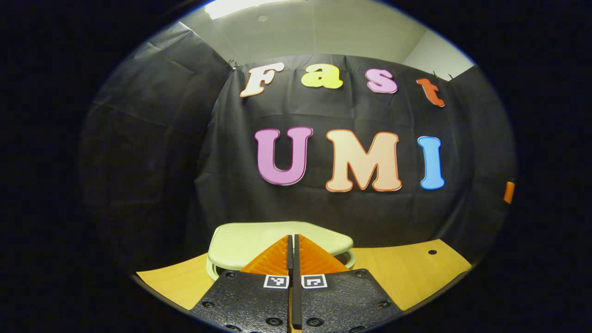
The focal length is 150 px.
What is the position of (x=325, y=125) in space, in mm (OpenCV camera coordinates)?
(137, -228, 634)

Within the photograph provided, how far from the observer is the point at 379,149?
56.3 centimetres

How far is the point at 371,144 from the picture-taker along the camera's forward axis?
0.577 meters

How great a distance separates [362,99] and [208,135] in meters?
0.884

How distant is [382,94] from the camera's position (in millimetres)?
583

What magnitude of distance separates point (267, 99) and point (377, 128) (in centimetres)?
58.8

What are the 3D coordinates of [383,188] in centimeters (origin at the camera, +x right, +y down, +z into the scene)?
(37.9, 8.9, 55.3)

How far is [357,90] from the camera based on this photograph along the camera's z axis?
618mm

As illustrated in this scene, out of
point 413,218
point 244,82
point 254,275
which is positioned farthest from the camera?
point 244,82

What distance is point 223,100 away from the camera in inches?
30.65

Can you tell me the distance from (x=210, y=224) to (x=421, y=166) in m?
1.193

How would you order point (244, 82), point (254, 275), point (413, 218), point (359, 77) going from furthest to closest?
1. point (244, 82)
2. point (359, 77)
3. point (413, 218)
4. point (254, 275)

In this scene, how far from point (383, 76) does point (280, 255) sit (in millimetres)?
1006

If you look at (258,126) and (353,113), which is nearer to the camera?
(353,113)

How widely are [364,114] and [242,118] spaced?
64.2 centimetres

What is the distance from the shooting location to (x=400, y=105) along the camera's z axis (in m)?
0.552

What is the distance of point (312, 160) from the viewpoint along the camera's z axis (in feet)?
2.103

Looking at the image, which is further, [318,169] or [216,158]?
[216,158]

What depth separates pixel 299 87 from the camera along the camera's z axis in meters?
0.685

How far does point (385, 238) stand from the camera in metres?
0.546

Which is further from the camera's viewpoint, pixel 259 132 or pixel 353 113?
pixel 259 132

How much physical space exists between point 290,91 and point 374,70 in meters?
0.548

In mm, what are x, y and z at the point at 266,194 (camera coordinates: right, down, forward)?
(-145, 142, 717)
